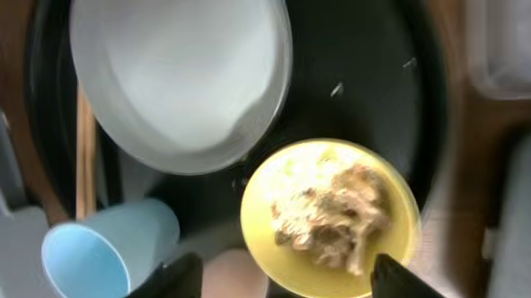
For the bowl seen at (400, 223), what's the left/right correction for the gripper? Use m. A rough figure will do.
right 0.08

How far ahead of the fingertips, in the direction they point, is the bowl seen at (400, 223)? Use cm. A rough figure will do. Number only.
9

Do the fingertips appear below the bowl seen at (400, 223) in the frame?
yes

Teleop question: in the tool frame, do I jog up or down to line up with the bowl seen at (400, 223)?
down

